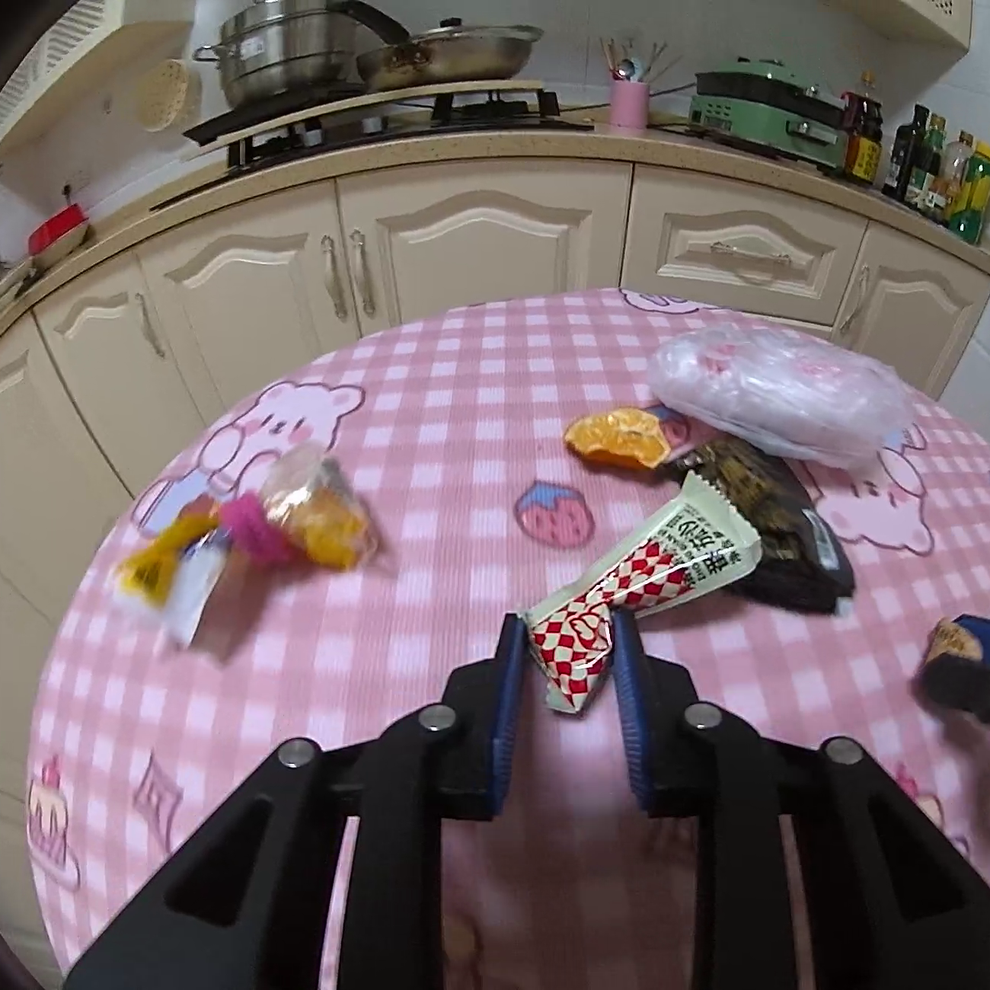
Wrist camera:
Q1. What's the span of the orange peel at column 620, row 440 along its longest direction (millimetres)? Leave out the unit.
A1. 40

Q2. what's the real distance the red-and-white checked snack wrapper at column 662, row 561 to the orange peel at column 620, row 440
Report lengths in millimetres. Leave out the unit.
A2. 65

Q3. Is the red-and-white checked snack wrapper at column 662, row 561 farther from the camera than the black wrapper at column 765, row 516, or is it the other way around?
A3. black wrapper

